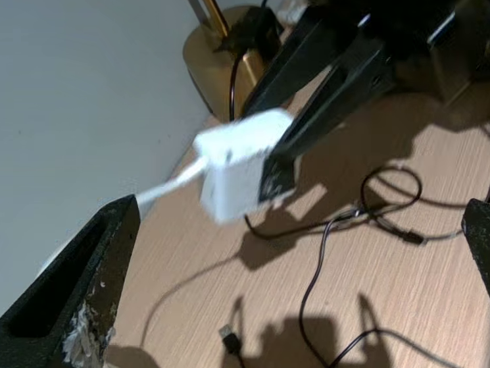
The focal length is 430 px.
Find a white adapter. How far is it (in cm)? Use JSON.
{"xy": [235, 145], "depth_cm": 21.8}
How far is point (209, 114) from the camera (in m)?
0.65
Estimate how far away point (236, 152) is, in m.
0.22
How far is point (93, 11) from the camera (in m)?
0.46
